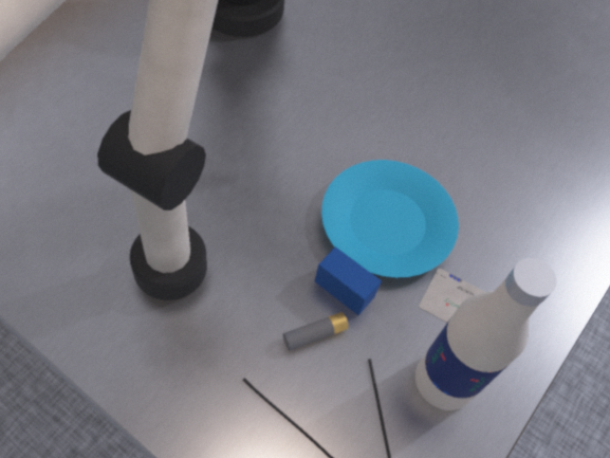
The real-world distance between the bottle near column 483, row 336 and the block near column 347, row 280 is approximately 177 mm.
Comparing the point at column 176, row 219 with the plate near column 390, row 218, the nearer to the camera is the point at column 176, row 219.
In camera coordinates, the battery near column 315, row 331 has a depth of 678 mm.
Measured from the camera, the point at column 47, row 135 is 788 mm away.
Taking depth into account, the battery near column 315, row 331 and the plate near column 390, row 218 are 169 mm apart.
The distance between the camera and the block near column 347, row 280 comes out to 685 mm.
In the real scene, the point at column 37, row 46 and the point at column 176, row 219 are separated by 417 mm, point to point.
